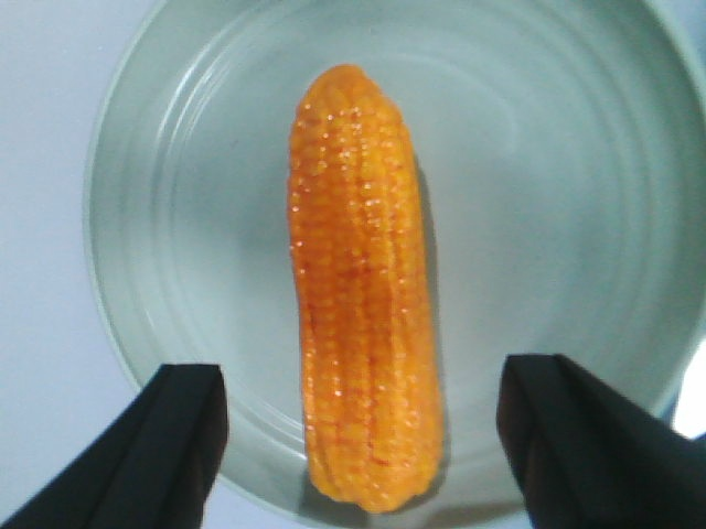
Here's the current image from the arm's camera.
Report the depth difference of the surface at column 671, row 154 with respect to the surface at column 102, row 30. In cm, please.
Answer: -6.7
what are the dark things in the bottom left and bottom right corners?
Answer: they look like the two fingers of a gripper.
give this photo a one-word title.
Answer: corn
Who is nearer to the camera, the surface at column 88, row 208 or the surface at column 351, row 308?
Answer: surface at column 351, row 308
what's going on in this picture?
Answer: an orange ear of corn is lying on a pale greenish plate, with two dark gripper fingers reaching in from the bottom.
